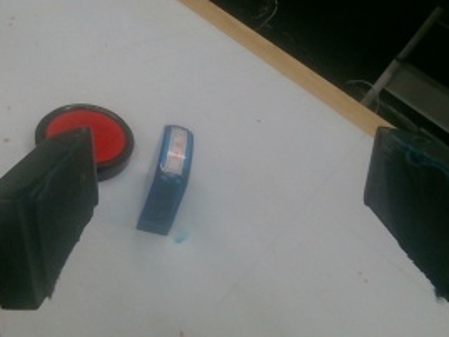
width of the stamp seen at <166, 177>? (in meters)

~0.019 meters

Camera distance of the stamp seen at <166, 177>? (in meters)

~0.205 meters

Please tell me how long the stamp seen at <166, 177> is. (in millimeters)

~69 millimeters

